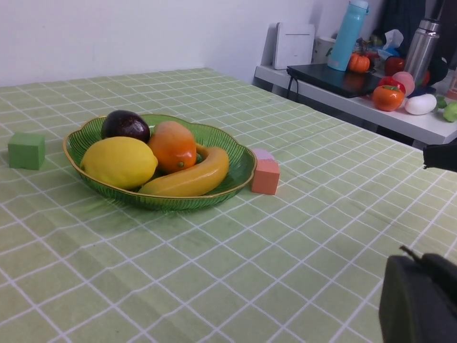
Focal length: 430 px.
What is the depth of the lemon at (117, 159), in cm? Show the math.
Real size ≈ 7.9 cm
Opposite edges: (88, 149), (153, 173)
Apparent size = √((153 − 88)² + (173 − 149)²) = 69 px
Distance from the camera = focal length × real size ÷ apparent size = 430 × 7.9 ÷ 69 = 49.2 cm
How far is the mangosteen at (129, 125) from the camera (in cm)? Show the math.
Real size ≈ 6.0 cm
Opposite edges: (103, 123), (149, 128)
Apparent size = √((149 − 103)² + (128 − 123)²) = 46 px
Distance from the camera = focal length × real size ÷ apparent size = 430 × 6.0 ÷ 46 = 56.1 cm
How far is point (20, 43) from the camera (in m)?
0.765
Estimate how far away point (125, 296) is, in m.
0.393
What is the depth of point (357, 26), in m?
1.405
